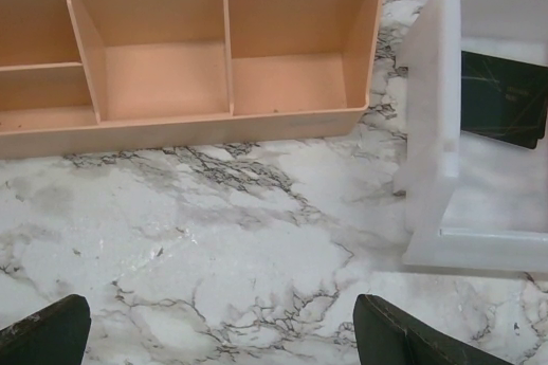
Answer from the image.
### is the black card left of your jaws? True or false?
False

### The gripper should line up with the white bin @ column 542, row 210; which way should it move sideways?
Right

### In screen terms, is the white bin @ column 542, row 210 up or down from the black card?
Down

